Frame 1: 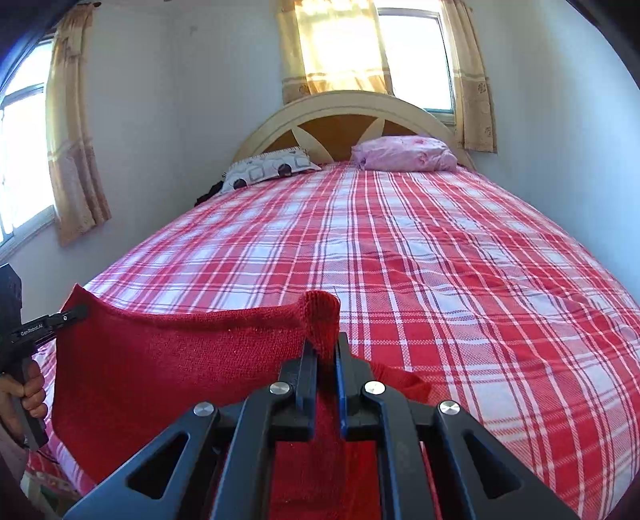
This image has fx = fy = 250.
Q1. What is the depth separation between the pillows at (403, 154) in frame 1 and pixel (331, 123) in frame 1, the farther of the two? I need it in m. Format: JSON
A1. {"result_m": 0.358}

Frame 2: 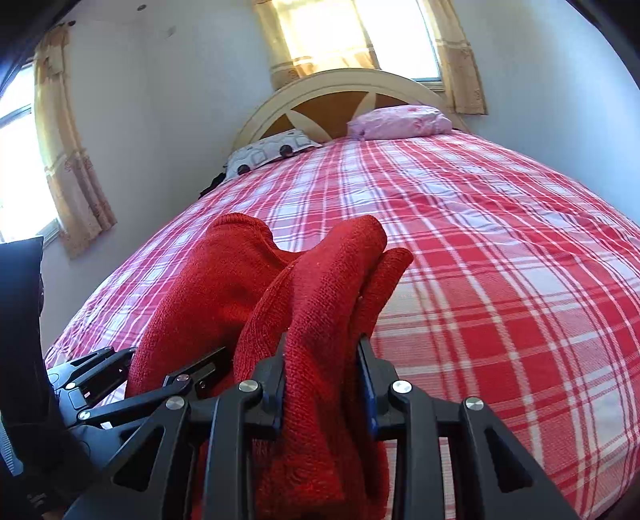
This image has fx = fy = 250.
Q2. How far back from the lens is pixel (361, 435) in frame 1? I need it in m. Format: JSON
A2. {"result_m": 0.065}

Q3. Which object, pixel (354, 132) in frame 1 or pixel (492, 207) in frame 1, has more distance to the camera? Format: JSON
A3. {"result": "pixel (354, 132) in frame 1"}

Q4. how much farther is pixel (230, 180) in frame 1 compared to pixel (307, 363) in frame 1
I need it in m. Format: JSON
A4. {"result_m": 1.219}

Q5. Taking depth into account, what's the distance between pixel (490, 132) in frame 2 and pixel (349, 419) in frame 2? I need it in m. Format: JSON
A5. {"result_m": 2.088}

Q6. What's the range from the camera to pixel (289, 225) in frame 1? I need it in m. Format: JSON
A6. {"result_m": 0.645}

